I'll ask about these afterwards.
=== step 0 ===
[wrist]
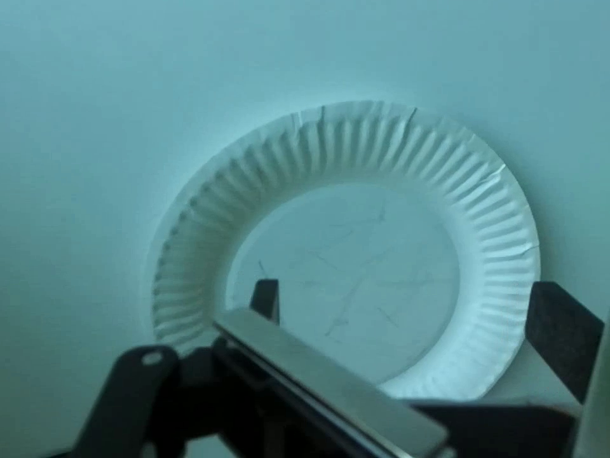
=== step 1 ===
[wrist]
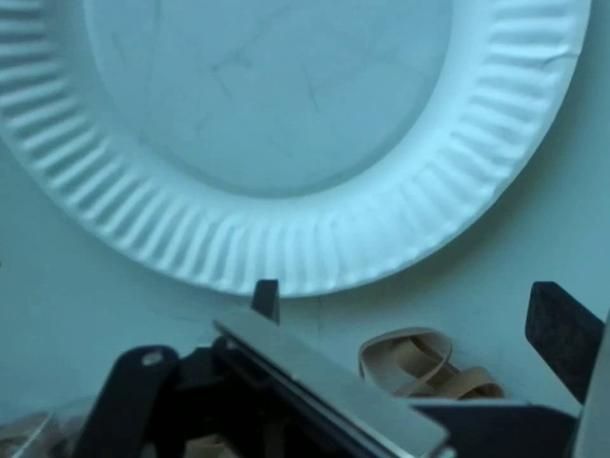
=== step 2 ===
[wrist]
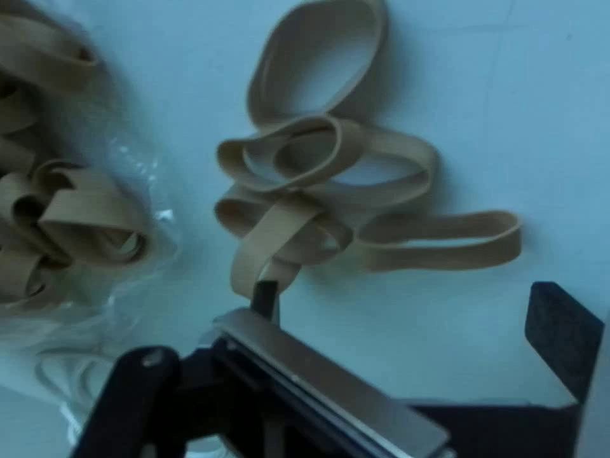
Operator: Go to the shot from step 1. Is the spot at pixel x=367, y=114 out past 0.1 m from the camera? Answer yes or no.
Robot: yes
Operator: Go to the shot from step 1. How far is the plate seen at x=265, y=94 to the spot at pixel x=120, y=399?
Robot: 0.132 m
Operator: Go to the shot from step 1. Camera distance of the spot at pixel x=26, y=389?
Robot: 0.256 m
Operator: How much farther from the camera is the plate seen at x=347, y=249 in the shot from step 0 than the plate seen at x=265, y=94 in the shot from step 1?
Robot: 0.078 m
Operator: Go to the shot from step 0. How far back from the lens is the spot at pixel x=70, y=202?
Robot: 0.242 m
